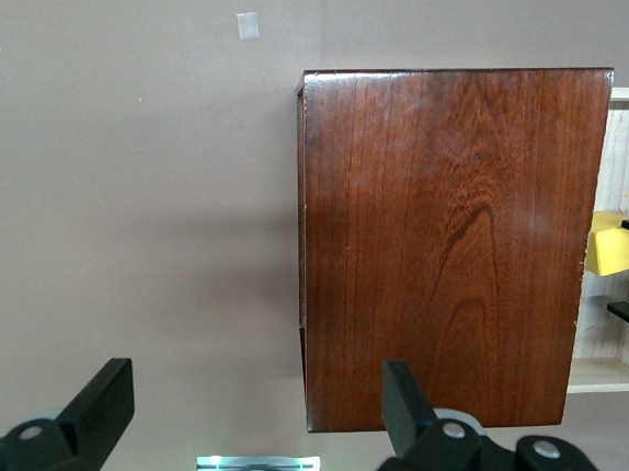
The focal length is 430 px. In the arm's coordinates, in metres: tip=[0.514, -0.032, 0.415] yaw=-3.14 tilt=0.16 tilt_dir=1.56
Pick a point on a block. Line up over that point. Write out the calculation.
Block: pixel (607, 243)
Spot straight below the gripper: (277, 182)
Offset right in the picture ≈ 0.334 m
Offset up in the picture ≈ -0.041 m
Picture right, in the arm's axes = (cos(yaw), sin(yaw)) = (cos(-3.14), sin(-3.14)) = (-1.000, -0.002)
Picture up, in the arm's axes = (-sin(yaw), cos(yaw)) = (0.002, -1.000)
Move = offset right * picture right + offset up * picture up = 0.334 * (-1.000, -0.002) + (-0.041) * (0.002, -1.000) = (-0.334, 0.040) m
Target = tip + move = (0.514, -0.032) + (-0.334, 0.040) = (0.180, 0.008) m
Length of the move = sqrt((-0.334)^2 + 0.040^2) = 0.336 m
Lined up to begin with (within 0.02 m)? 0.336 >= 0.02, so no
